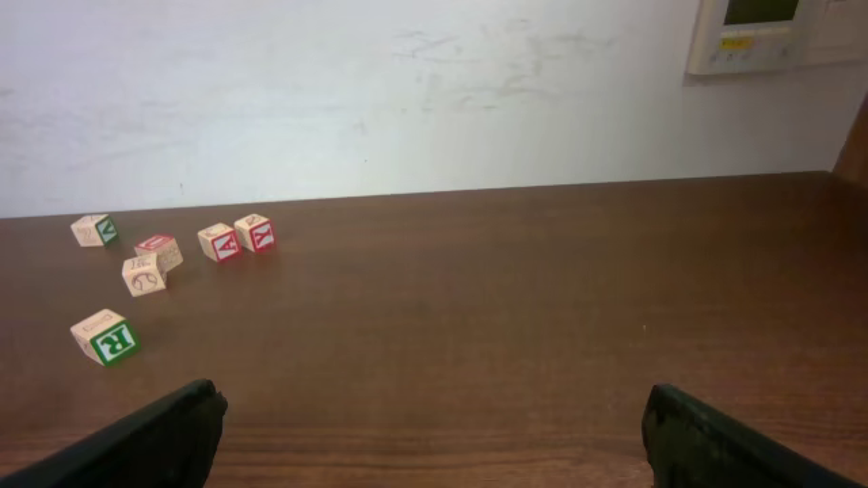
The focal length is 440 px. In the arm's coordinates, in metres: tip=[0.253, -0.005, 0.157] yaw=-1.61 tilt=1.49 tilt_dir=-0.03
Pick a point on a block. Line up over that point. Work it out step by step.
Block: at (103, 334)
Going straight down, the gripper lands: below the image
Offset right in the image ≈ -0.272 m
Offset up in the image ≈ 0.197 m
Image right, in the arm's axes = (cos(yaw), sin(yaw)) = (cos(-1.61), sin(-1.61)) = (-0.039, -0.999)
Image up, in the arm's axes = (-sin(yaw), cos(yaw)) = (0.999, -0.039)
Move = offset right × image right + offset up × image up = -0.272 × (-0.039, -0.999) + 0.197 × (0.999, -0.039) = (0.207, 0.264) m
New position = tip + move = (0.253, -0.005) + (0.207, 0.264) = (0.460, 0.259) m
Length of the move = √(0.207² + 0.264²) = 0.335 m
Lined up to begin with (within 0.02 m)? 0.335 ≥ 0.02, so no
